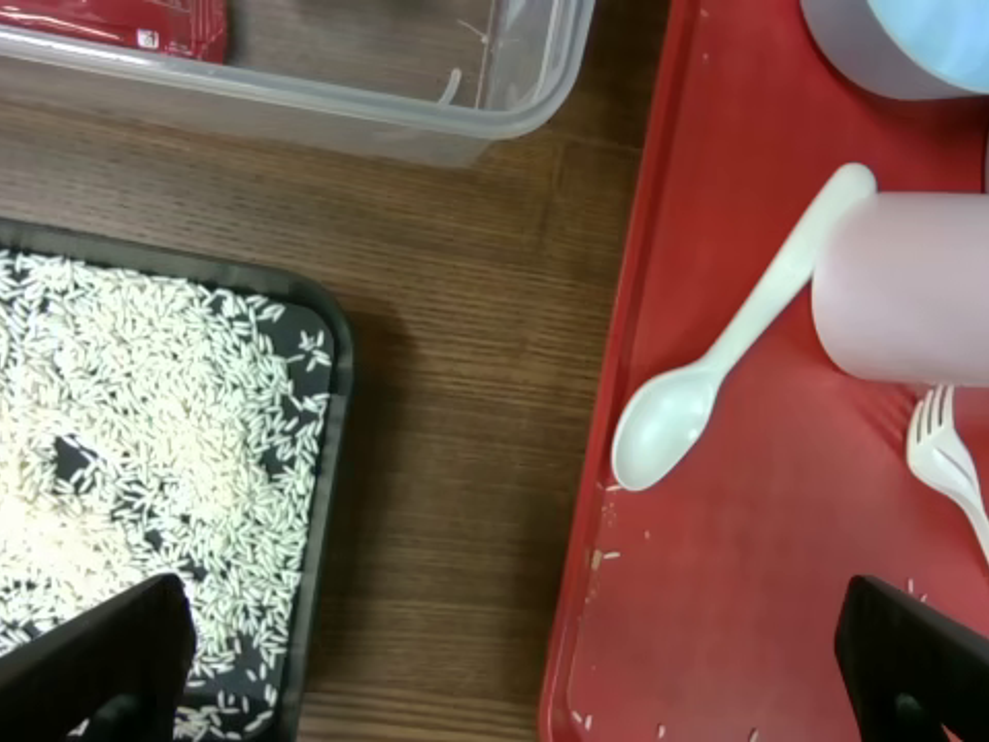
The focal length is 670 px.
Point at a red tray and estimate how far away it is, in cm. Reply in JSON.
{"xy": [691, 658], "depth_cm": 28.1}
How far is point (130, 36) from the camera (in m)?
0.22
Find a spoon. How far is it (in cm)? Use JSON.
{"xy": [668, 411], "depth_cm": 26.2}
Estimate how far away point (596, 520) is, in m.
0.27
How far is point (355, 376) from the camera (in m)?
0.25
